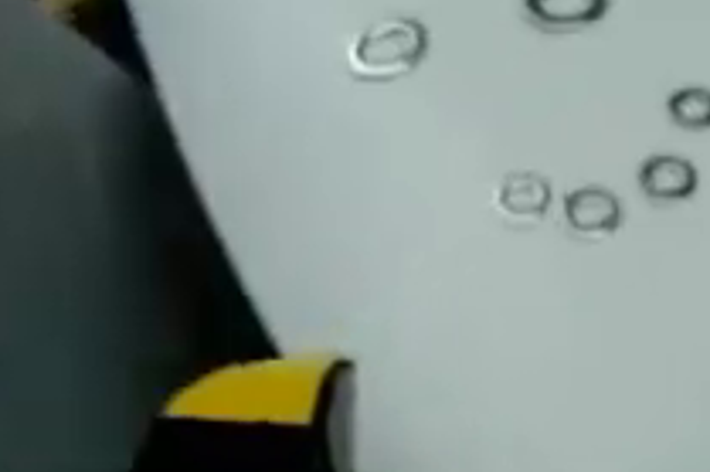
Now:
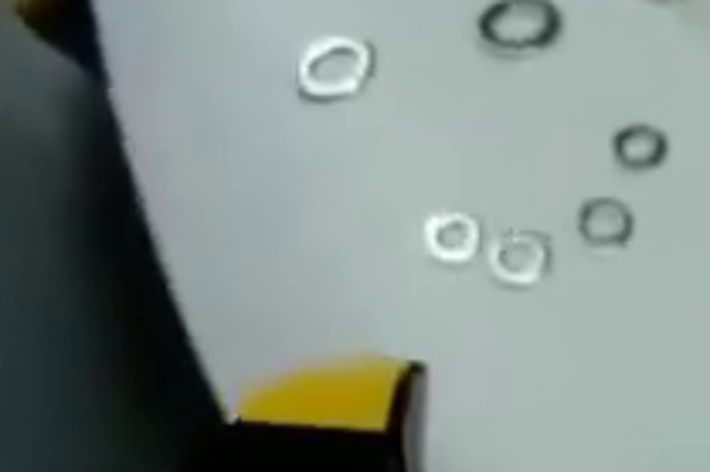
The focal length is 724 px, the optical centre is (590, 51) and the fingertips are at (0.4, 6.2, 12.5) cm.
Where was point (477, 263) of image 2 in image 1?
[544, 219]
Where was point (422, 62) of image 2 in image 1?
[472, 39]
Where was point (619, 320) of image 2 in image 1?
[682, 274]
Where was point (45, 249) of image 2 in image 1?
[101, 233]
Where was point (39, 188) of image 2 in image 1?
[83, 176]
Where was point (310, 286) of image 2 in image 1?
[379, 253]
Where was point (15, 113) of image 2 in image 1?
[57, 107]
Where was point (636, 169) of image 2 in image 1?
[693, 127]
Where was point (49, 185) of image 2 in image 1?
[94, 172]
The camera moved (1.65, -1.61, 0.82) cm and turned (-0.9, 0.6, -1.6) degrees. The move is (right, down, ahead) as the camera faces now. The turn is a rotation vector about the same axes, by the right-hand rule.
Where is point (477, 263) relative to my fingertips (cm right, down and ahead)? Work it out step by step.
Same point in image 1: (544, 219)
Lens distortion: small
Corrected for the turn = (544, 219) rotated by (0.9, -0.6, 1.6) degrees = (532, 206)
Parallax in y = 206 − 263 = -57 px
Pixels from centre = 206 − 51 = 155 px
Depth = (focal length × move down − pixels from centre × move ahead) ÷ parallax = (724 × (-1.61) − 155 × 0.82) ÷ (-57) = (-1165.64 − 127.1) ÷ (-57) = -1292.74 ÷ (-57) = 22.7 cm
Right of the camera ≈ -3.7 cm
Down from the camera ≈ 6.9 cm
From the fingertips = (right, down, depth) − fingertips = (-3.7, 6.9, 22.7) − (0.4, 6.2, 12.5) = (-4.1, 0.7, 10.2) cm
Would the fingertips close on that exact spot? no
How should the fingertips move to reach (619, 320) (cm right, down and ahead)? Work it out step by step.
Same point in image 1: (682, 274)
Lens distortion: too large to triangulate
Depth by eye ≈ 20.2 cm
Right of the camera ≈ 0.9 cm
Down from the camera ≈ 7.9 cm
From the fingertips = (right, down, depth) − fingertips = (0.9, 7.9, 20.2) − (0.4, 6.2, 12.5) = (0.5, 1.7, 7.7) cm
Would the fingertips close on that exact spot? no
